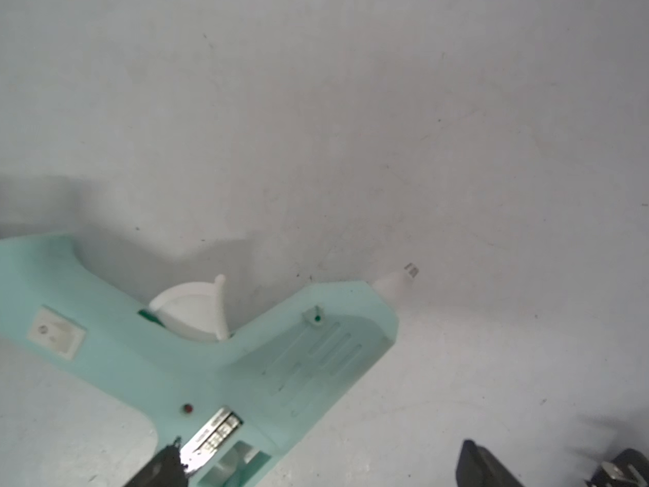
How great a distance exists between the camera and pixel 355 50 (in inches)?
5.14

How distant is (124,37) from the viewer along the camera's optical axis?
122 millimetres

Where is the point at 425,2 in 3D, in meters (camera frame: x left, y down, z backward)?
(-0.037, -0.082, -0.133)

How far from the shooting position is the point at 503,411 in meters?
0.143

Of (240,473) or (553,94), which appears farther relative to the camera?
(553,94)

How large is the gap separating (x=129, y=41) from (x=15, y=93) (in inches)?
1.61

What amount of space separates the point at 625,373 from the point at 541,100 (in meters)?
0.115

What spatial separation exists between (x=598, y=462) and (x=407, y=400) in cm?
9.5

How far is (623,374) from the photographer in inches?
5.80

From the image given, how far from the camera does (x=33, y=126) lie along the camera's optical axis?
0.393 feet

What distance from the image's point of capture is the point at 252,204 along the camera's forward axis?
0.129 meters

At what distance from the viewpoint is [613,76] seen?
0.141m

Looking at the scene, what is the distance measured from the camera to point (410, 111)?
0.438 ft

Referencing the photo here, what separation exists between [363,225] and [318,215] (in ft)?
0.058

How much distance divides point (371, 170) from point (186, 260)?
0.076 metres

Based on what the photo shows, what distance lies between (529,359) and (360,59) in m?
0.131

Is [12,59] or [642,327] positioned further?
[642,327]

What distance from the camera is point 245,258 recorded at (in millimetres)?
129

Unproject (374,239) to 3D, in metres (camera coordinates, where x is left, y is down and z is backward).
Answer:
(-0.019, -0.001, -0.134)

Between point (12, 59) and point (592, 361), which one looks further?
point (592, 361)

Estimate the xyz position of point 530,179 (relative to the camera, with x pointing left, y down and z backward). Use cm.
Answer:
(-8.2, -2.3, -13.9)
